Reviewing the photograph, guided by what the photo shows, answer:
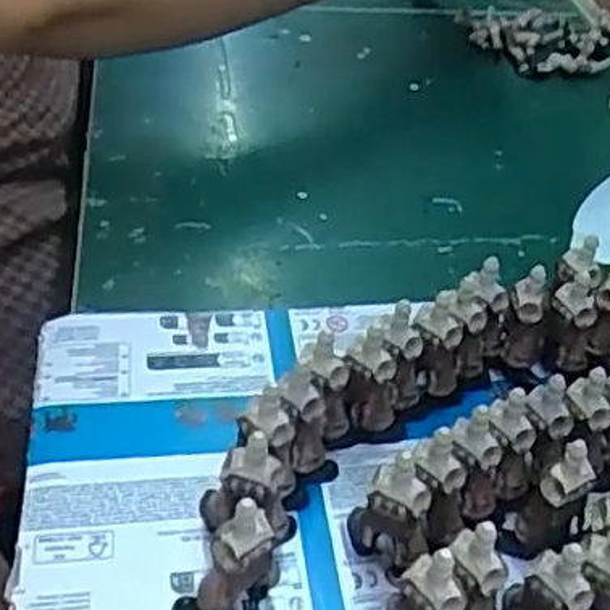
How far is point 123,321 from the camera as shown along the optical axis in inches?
17.84

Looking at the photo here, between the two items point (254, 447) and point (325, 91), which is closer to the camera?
point (254, 447)

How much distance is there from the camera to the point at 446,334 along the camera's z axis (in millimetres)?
404

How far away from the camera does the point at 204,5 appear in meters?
0.541

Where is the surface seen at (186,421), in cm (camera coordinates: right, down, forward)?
(-5.2, 5.1, 41.5)

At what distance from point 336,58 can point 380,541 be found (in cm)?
42.6

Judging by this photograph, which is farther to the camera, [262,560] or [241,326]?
[241,326]

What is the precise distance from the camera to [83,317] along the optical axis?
453mm

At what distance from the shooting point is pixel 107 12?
0.497 metres

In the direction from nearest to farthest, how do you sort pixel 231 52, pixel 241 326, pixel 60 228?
pixel 241 326
pixel 231 52
pixel 60 228

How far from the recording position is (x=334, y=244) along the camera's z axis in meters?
0.516

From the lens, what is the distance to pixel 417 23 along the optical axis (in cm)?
71.7

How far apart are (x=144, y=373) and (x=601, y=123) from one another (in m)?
0.386

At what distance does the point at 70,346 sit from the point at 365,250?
0.166 meters

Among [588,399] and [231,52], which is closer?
[588,399]

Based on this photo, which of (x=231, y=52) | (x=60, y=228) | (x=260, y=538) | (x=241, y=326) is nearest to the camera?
(x=260, y=538)

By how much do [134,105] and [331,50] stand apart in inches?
7.20

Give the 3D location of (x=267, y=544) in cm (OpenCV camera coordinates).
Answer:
(-1.3, 8.2, 32.5)

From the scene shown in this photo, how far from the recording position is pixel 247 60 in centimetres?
64.5

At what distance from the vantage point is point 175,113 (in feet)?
1.951

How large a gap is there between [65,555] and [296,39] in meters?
0.451

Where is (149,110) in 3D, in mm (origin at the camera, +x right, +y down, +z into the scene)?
(-99, -124, 590)

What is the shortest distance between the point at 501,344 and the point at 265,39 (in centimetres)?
34.0
